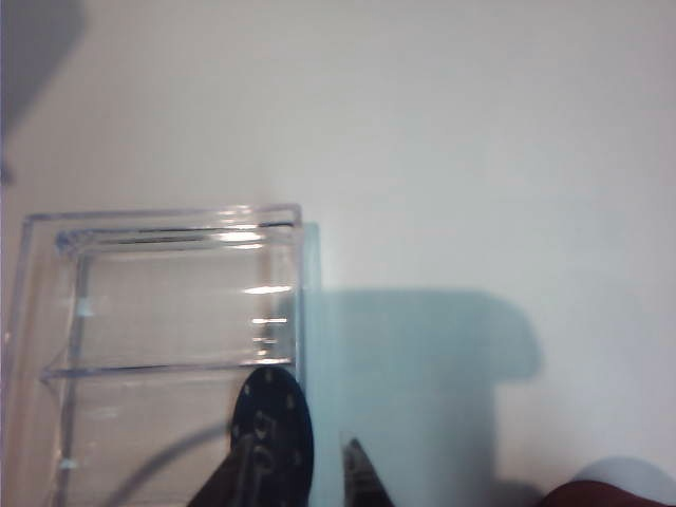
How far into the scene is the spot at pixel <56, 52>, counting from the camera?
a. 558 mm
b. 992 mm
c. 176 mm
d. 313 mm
c.
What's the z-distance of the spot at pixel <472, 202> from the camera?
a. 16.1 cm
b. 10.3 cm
a.
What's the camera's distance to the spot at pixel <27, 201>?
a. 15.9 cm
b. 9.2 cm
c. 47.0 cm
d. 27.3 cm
a.
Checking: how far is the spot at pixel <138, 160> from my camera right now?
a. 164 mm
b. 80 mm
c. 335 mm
a.
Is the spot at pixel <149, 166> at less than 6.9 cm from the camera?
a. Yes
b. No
b.
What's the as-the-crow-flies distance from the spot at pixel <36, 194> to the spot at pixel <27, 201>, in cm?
0.3 cm
